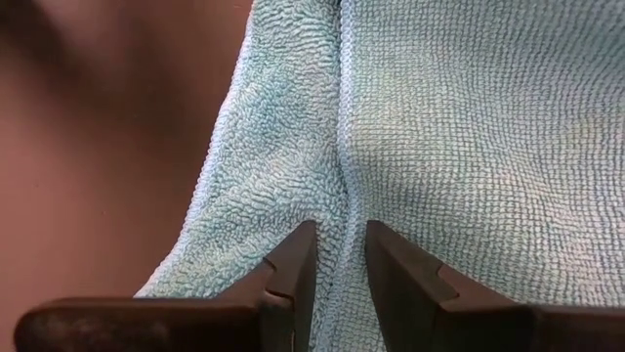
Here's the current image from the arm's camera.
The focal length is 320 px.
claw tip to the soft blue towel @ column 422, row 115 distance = 5.0 cm
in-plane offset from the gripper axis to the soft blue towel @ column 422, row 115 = 2.8 cm right; 3.7 cm up
